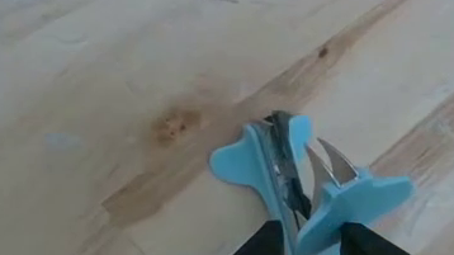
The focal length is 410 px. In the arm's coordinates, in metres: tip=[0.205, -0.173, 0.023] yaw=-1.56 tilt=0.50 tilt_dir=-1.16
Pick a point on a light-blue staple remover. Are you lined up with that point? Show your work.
Light-blue staple remover: pixel (356, 197)
Going straight down, the gripper lands at: (308, 234)
Gap right in the image ≈ 0.014 m
Gap up in the image ≈ 0.010 m
Image right, in the arm's axes = (cos(yaw), sin(yaw)) = (cos(-1.56), sin(-1.56)) = (0.011, -1.000)
Image up, in the arm's axes = (-sin(yaw), cos(yaw)) = (1.000, 0.011)
Move = gap right × image right + gap up × image up = 0.014 × (0.011, -1.000) + 0.010 × (1.000, 0.011) = (0.010, -0.014) m
Target = tip + move = (0.205, -0.173) + (0.010, -0.014) = (0.215, -0.187) m
Distance to move = √(0.010² + (-0.014)²) = 0.017 m
Lined up (within 0.02 m)? 0.017 < 0.02, so yes
